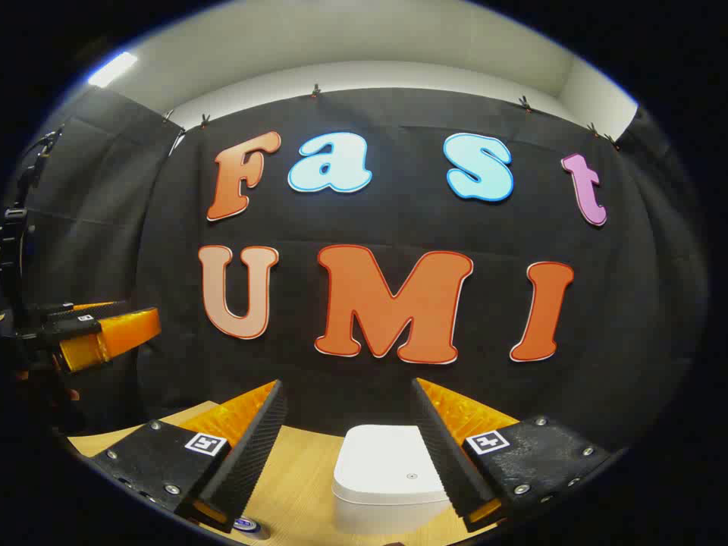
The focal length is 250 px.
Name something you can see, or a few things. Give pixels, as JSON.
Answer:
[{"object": "wooden table", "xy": [302, 485]}, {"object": "white desktop bin", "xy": [389, 470]}]

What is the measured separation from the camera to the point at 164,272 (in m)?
0.537

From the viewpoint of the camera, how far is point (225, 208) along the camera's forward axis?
552 millimetres

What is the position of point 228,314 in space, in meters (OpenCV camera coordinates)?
(-0.347, 0.120, 0.545)

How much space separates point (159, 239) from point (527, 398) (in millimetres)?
1159

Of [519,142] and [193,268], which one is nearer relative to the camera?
[519,142]

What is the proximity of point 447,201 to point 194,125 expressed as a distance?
96.0cm

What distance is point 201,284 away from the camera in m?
0.592

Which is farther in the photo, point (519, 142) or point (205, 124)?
point (205, 124)

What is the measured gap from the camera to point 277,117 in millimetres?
547

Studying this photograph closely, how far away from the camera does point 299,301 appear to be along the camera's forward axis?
51.7 cm

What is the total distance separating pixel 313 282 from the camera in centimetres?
51.2

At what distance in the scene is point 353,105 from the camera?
0.520 meters

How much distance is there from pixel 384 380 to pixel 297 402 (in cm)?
24.4

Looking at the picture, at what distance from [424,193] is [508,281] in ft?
0.931

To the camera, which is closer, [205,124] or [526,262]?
[526,262]

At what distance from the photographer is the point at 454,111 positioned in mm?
485

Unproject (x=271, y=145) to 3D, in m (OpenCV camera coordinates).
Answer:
(-0.244, -0.402, 0.544)
